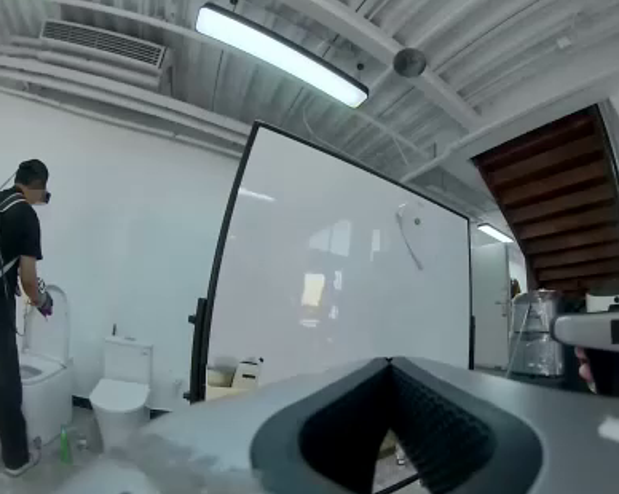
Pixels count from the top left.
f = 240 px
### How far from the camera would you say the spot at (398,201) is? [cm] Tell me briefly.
The z-distance from the camera to the spot at (398,201) is 96.1 cm.

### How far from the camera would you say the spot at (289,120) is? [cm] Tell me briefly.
The z-distance from the camera to the spot at (289,120) is 222.0 cm.

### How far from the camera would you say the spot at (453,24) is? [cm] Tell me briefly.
The z-distance from the camera to the spot at (453,24) is 97.2 cm.

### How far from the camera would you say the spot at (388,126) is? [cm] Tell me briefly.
The z-distance from the camera to the spot at (388,126) is 196.0 cm.

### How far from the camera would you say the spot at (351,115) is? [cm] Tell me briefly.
The z-distance from the camera to the spot at (351,115) is 197.5 cm.

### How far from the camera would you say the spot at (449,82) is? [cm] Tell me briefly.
The z-distance from the camera to the spot at (449,82) is 137.8 cm.

